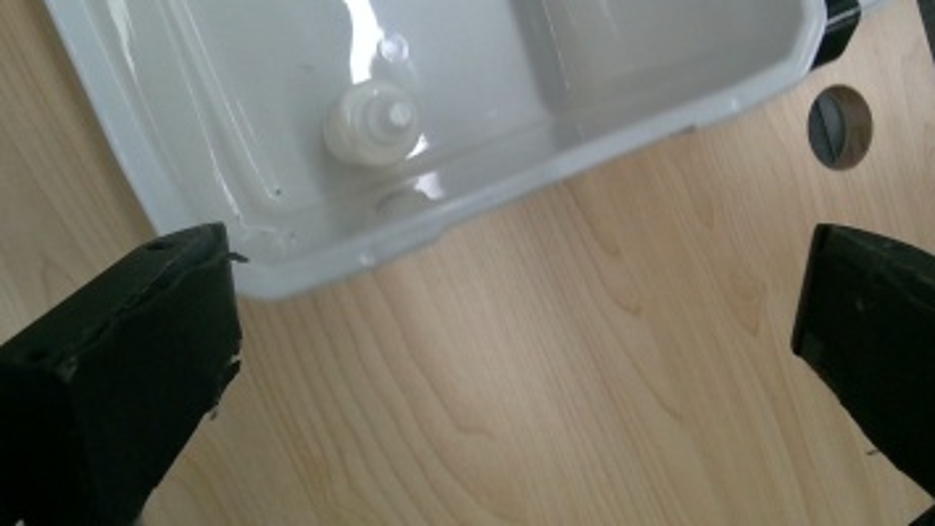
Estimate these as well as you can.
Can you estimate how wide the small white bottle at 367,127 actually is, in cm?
Maybe 3.8 centimetres.

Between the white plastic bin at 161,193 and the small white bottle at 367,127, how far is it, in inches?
Just about 5.2 inches.

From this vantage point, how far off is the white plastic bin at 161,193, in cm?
The camera is 11.1 centimetres from the white plastic bin at 161,193.

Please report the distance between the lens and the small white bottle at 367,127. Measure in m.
0.238 metres or so.

